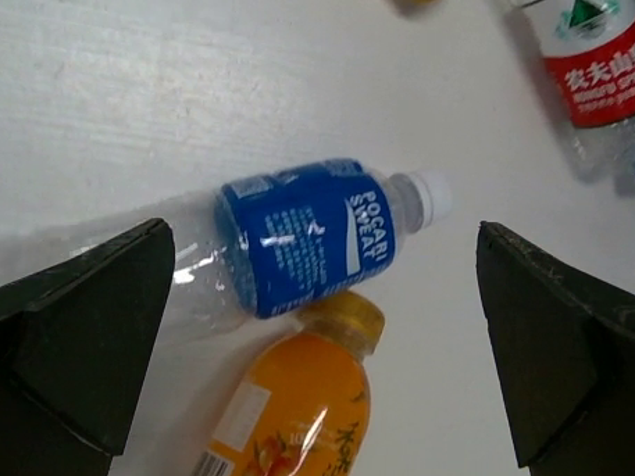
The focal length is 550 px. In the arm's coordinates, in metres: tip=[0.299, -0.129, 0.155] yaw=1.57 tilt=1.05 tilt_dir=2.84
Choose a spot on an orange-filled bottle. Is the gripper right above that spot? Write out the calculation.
Orange-filled bottle: pixel (289, 433)
Spot straight below the gripper: (238, 228)
Offset right in the picture ≈ 0.024 m
Offset up in the picture ≈ -0.085 m
Picture right, in the arm's axes = (cos(yaw), sin(yaw)) = (cos(1.57), sin(1.57)) = (0.001, 1.000)
Picture up, in the arm's axes = (-sin(yaw), cos(yaw)) = (-1.000, 0.001)
Move = offset right · picture right + offset up · picture up = 0.024 · (0.001, 1.000) + (-0.085) · (-1.000, 0.001) = (0.085, 0.024) m
New position = tip + move = (0.299, -0.129) + (0.085, 0.024) = (0.384, -0.105) m
Distance to move = √(0.085² + 0.024²) = 0.088 m
Lined up (within 0.02 m)? 0.088 ≥ 0.02, so no
